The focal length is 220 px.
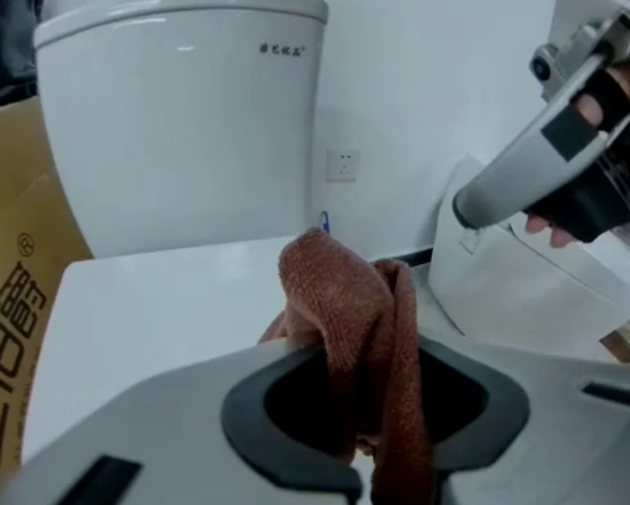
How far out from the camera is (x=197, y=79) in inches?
7.24

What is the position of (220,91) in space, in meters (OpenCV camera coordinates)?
(-0.109, -0.163, 0.197)

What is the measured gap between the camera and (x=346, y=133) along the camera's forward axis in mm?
457

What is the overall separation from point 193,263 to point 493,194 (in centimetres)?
28.9

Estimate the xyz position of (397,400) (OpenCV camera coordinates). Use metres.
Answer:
(0.025, 0.052, 0.066)

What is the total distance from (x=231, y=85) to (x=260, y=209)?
155mm

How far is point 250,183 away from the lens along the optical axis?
0.27 m

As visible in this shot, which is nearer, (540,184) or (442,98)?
(540,184)

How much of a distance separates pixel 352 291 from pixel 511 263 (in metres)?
0.54

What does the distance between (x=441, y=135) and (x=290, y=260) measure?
645 millimetres

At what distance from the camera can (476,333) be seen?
1.887 feet

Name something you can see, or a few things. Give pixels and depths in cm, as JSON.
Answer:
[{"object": "rust-brown cloth", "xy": [350, 320], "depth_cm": 8.1}, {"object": "tank", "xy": [185, 130], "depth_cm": 21.5}]

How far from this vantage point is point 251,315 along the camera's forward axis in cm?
22.1

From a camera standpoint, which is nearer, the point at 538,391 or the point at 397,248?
the point at 538,391

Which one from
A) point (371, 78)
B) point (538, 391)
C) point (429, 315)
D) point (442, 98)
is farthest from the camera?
point (429, 315)

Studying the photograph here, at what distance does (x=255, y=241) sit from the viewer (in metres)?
0.29

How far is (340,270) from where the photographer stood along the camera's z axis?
0.09m

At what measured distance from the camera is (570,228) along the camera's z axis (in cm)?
7.0
